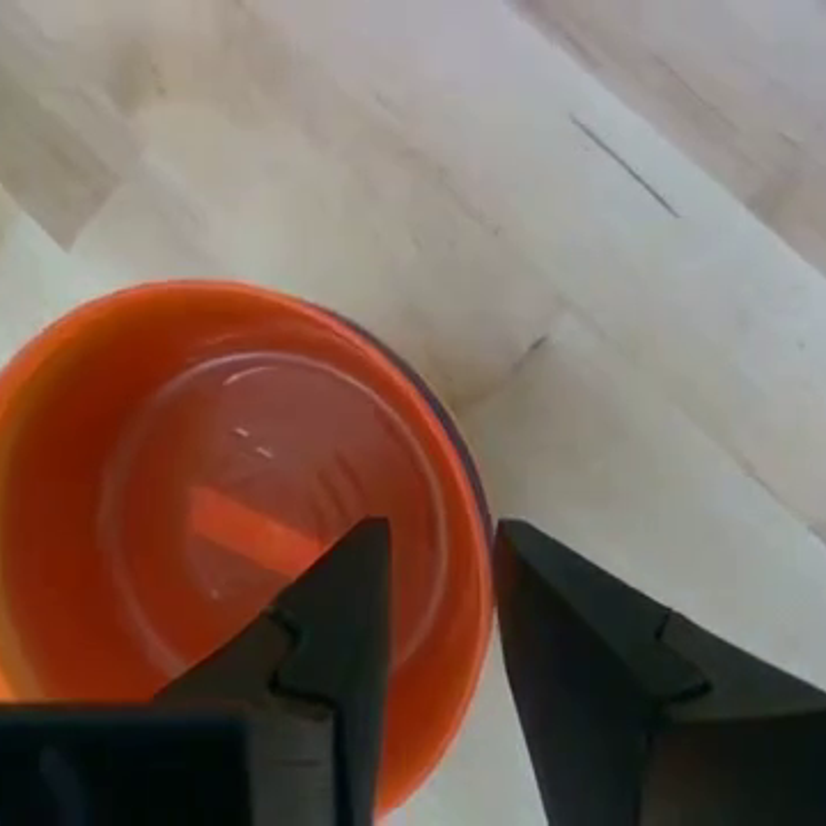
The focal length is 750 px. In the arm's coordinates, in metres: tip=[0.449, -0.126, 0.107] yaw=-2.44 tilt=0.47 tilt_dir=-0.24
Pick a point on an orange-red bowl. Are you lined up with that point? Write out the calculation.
Orange-red bowl: at (209, 505)
Going straight down, the gripper lands at: (510, 505)
Error right in the image ≈ -0.067 m
Error up in the image ≈ 0.001 m
Image right, in the arm's axes = (cos(yaw), sin(yaw)) = (cos(-2.44), sin(-2.44)) = (-0.764, -0.645)
Image up, in the arm's axes = (-sin(yaw), cos(yaw)) = (0.645, -0.764)
Move = error right · image right + error up · image up = -0.067 · (-0.764, -0.645) + 0.001 · (0.645, -0.764) = (0.052, 0.042) m
New position = tip + move = (0.449, -0.126) + (0.052, 0.042) = (0.501, -0.084) m
Distance to move = √(0.052² + 0.042²) = 0.067 m
Lined up (within 0.02 m)? 0.067 ≥ 0.02, so no
